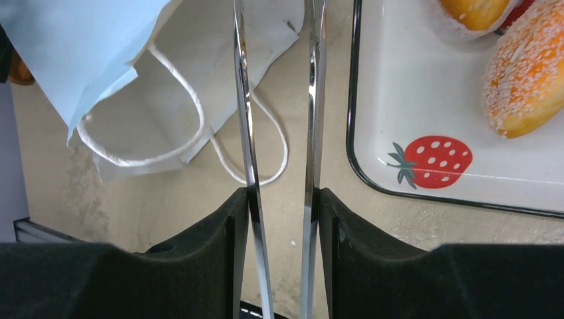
(1) in the image, relative to the tray near column 416, row 80, is the donut near column 523, row 78 left or right?
Solution: right
(2) Tell me whether the tray near column 416, row 80 has to head closer to the camera or farther from the camera to reach the donut near column 523, row 78.
Solution: closer
